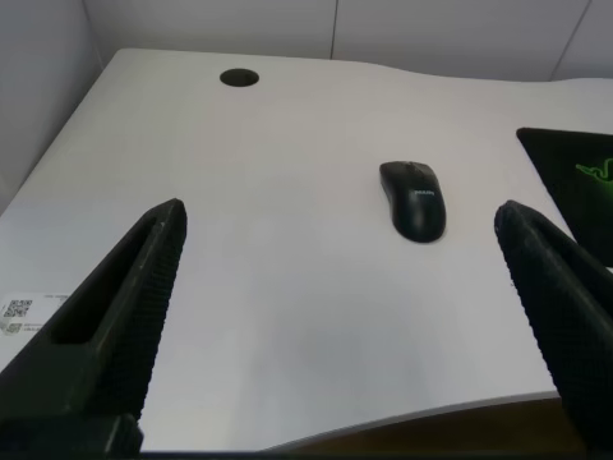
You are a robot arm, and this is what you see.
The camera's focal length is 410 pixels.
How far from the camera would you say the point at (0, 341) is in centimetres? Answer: ~30.5cm
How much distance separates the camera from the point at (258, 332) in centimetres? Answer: ~32.4cm
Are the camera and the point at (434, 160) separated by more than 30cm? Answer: yes
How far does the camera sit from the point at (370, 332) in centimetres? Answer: ~32.9cm
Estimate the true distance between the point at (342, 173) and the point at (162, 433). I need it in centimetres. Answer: ~30.9cm
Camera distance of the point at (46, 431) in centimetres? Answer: ~6.1cm
